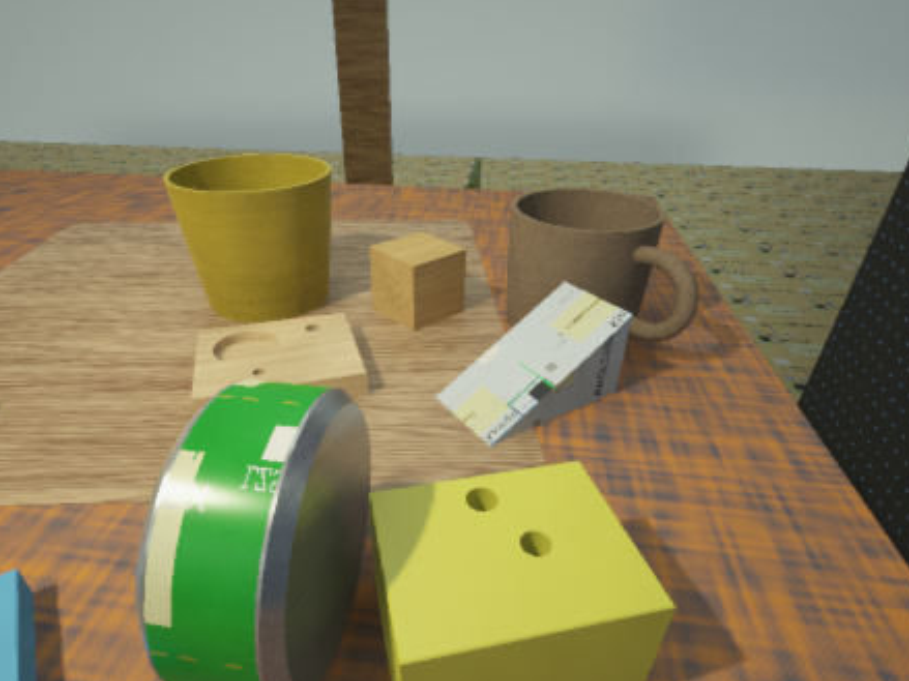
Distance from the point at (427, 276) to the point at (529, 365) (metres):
0.094
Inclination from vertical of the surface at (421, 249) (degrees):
90
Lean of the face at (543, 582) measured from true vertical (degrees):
90
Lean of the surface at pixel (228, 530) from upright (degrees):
48
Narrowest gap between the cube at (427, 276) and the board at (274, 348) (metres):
0.032
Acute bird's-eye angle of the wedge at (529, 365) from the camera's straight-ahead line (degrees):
54
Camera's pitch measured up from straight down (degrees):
60
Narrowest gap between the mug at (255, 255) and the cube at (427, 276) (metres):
0.030
